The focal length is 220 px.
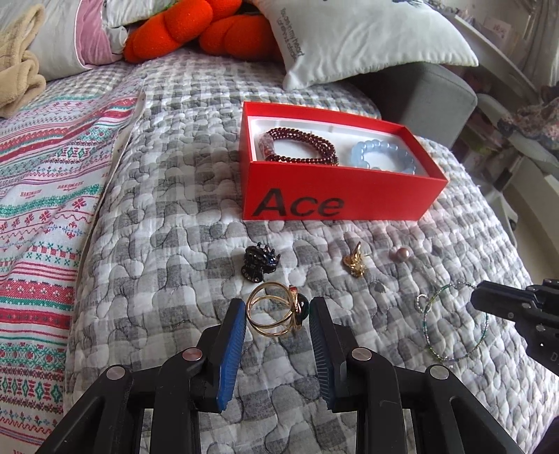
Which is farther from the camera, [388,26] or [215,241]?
[388,26]

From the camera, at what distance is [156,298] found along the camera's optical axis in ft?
0.488

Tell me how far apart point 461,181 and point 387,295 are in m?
0.276

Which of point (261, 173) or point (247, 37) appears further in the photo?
point (247, 37)

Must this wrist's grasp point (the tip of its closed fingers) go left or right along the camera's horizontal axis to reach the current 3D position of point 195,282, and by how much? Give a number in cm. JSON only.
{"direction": "left", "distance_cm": 5.6}

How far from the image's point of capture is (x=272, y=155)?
0.617ft

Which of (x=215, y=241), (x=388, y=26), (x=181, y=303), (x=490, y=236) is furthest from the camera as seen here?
(x=388, y=26)

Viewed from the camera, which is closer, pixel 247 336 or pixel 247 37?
pixel 247 336

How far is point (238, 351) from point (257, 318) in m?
0.060

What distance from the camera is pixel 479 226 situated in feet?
0.867

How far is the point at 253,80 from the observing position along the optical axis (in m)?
0.432

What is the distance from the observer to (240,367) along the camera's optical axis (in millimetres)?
131

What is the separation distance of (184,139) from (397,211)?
231 millimetres

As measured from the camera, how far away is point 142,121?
284 millimetres

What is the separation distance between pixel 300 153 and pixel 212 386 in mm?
190

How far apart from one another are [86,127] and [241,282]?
36.5cm

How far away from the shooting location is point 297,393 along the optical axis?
127 millimetres

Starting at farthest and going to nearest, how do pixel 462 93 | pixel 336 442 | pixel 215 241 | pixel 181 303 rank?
pixel 462 93
pixel 215 241
pixel 181 303
pixel 336 442

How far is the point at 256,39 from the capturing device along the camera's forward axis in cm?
45.3

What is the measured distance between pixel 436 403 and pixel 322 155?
19.7 centimetres

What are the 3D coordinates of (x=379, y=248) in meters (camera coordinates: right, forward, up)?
(0.085, 0.210, -0.011)

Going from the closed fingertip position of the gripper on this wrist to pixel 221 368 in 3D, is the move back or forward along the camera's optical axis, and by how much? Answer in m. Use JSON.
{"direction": "back", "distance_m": 0.058}

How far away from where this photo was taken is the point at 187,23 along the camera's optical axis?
0.426m

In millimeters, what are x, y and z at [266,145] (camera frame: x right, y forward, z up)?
(-11, 196, 71)

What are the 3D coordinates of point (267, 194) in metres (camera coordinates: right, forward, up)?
(-0.009, 0.183, 0.029)

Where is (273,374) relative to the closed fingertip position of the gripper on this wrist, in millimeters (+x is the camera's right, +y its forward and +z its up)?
(-4, 2, -45)

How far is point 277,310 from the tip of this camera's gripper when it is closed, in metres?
0.033
